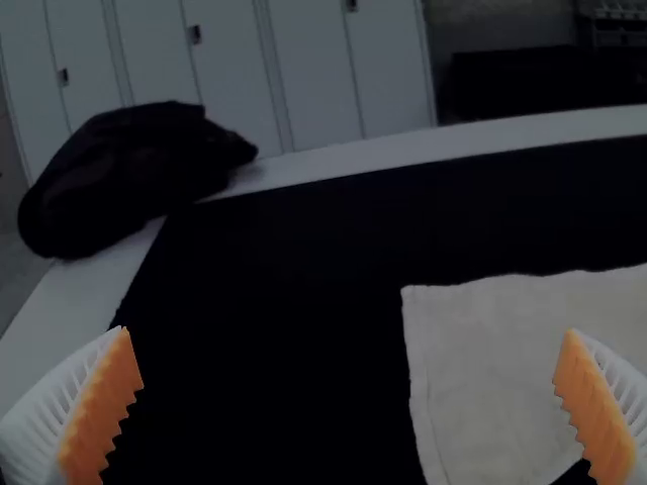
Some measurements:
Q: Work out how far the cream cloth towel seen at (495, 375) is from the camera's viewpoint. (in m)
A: roughly 0.404 metres
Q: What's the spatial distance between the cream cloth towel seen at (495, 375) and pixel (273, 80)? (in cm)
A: roughly 330.1 centimetres
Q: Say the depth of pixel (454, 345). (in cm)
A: roughly 45.1 centimetres
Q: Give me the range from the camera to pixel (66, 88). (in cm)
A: roughly 327.9 centimetres
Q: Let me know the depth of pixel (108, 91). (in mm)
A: roughly 3332 millimetres
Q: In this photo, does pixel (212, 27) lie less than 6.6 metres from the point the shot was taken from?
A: yes
